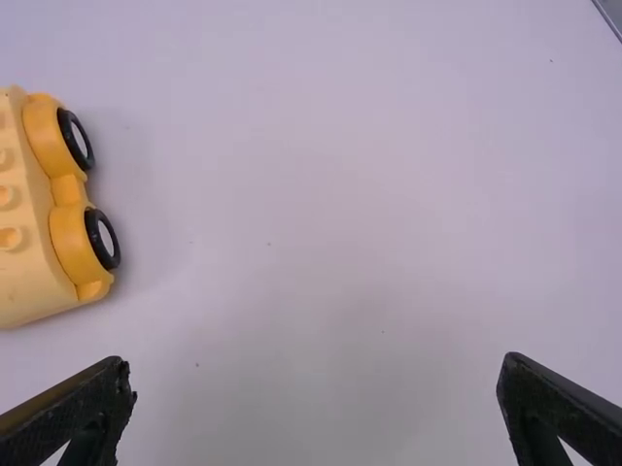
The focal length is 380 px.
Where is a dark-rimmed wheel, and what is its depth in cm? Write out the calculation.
Pixel: (104, 243)
Endpoints: (93, 208), (113, 269)
Apparent span = √((113 - 93)² + (269 - 208)²) = 64 px
Actual span ≈ 2.5 cm
Distance = focal length · actual span / apparent span = 380 · 2.5 / 64 = 14.8 cm
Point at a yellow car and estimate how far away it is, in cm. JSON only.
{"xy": [59, 245], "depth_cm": 13.6}
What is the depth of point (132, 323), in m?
0.165
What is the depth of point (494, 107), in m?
0.225
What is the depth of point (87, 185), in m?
0.176
